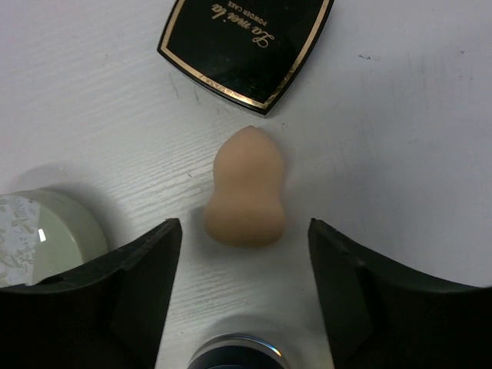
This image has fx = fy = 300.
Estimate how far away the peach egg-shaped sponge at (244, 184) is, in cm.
13.8
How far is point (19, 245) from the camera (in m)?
0.14
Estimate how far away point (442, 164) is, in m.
0.15
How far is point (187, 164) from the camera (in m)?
0.16
